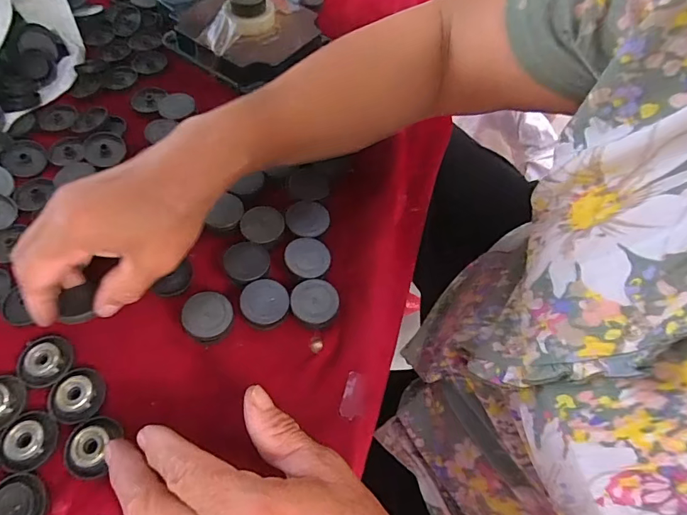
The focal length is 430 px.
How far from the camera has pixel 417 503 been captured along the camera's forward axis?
36.1 centimetres

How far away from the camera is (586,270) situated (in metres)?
0.255

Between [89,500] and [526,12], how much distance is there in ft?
1.241

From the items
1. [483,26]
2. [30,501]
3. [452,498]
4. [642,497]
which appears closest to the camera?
[642,497]

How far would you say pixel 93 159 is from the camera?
1.147 feet

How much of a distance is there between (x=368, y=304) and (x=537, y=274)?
4.39 inches

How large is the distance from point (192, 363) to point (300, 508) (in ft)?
0.439

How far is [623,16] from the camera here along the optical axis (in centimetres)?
23.0

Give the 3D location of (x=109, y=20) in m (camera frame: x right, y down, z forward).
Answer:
(-0.251, -0.253, 0.443)

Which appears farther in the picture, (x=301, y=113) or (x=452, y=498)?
(x=452, y=498)

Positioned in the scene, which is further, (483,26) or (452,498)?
(452,498)

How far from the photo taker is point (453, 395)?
14.07 inches

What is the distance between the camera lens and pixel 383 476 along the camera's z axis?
370 millimetres

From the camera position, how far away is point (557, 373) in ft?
0.825

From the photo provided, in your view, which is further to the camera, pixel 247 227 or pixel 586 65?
pixel 247 227

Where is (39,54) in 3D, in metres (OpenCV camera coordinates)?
(-0.291, -0.194, 0.392)

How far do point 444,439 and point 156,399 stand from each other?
0.228 metres

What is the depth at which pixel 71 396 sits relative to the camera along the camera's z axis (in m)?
0.254

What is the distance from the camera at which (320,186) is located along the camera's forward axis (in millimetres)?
348

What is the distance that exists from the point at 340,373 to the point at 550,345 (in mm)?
126

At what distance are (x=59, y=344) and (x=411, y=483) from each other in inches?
11.56

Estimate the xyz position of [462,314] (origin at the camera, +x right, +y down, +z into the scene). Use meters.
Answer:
(0.102, 0.050, 0.389)

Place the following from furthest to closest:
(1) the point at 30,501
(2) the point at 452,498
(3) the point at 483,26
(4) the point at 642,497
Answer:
(2) the point at 452,498 → (3) the point at 483,26 → (1) the point at 30,501 → (4) the point at 642,497
